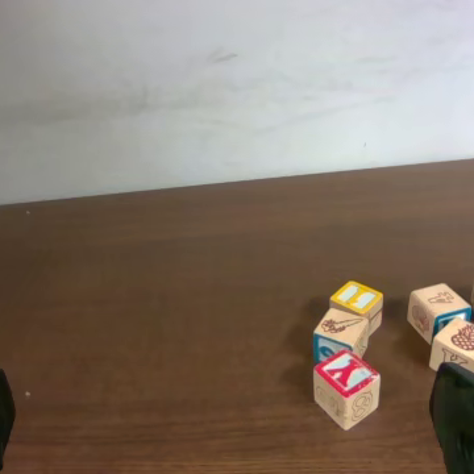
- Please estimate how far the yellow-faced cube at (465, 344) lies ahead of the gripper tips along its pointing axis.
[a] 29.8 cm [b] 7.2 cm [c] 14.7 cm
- [c]
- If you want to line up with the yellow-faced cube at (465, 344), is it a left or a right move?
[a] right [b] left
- [a]
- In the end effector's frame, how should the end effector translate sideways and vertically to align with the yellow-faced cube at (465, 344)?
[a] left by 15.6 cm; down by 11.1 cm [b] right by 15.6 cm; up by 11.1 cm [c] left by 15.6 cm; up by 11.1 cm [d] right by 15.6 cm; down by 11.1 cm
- [d]
